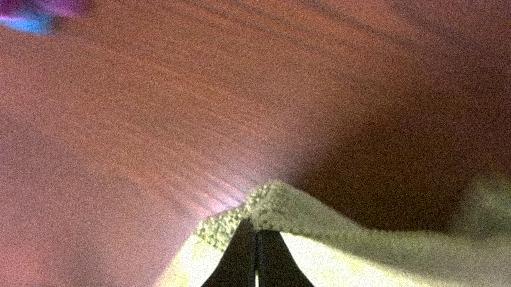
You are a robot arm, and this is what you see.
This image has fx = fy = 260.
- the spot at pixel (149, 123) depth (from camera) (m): 0.28
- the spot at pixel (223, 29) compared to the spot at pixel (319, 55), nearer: spot at pixel (319, 55)
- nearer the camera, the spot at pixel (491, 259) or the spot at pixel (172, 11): spot at pixel (491, 259)
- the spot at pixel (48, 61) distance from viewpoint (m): 0.35
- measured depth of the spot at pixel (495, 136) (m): 0.17
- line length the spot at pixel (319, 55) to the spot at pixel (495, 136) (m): 0.14
